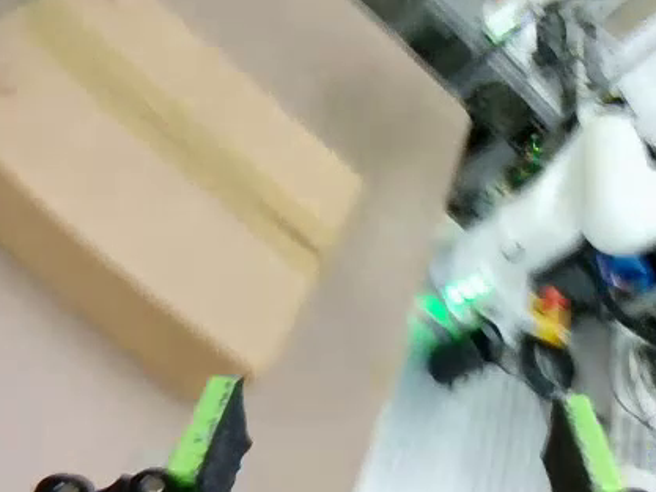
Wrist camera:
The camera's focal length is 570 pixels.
closer to viewer point column 44, row 444 vs point column 491, row 181	Point column 44, row 444.
measured distance point column 518, row 422 to point column 258, row 473	60 cm.
distance camera to point column 118, row 428	42 cm.
depth to point column 19, row 385	39 cm.
